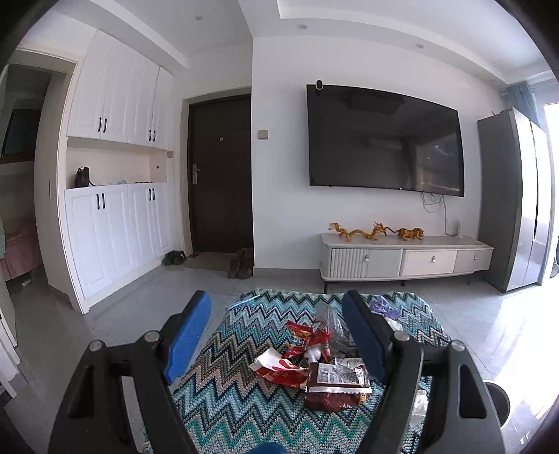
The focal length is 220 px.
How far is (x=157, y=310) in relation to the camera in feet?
4.423

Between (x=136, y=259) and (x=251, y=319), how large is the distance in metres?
1.821

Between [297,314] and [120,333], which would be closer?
[297,314]

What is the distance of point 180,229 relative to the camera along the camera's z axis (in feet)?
8.095

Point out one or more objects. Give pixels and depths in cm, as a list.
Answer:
- dark door (220, 171): 240.2 cm
- brown snack packet (336, 385): 27.9 cm
- zigzag-patterned cloth (227, 401): 27.9 cm
- red-and-white wrapper (275, 364): 35.2 cm

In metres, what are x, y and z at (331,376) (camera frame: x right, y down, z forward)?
(0.093, 0.240, 0.298)

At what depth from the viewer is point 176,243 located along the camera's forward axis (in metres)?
2.469

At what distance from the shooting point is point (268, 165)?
1.732 m

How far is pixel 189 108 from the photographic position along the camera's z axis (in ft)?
7.402

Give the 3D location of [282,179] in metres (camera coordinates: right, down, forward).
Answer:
(0.052, -0.460, 1.728)

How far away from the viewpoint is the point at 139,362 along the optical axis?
6.0 centimetres

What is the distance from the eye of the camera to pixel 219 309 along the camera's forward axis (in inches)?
56.07

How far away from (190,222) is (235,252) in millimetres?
707

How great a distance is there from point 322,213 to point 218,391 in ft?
5.150

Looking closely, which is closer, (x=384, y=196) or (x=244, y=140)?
(x=384, y=196)

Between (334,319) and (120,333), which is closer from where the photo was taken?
(334,319)

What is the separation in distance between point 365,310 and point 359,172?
5.564 feet

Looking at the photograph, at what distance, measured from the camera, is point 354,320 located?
0.097m
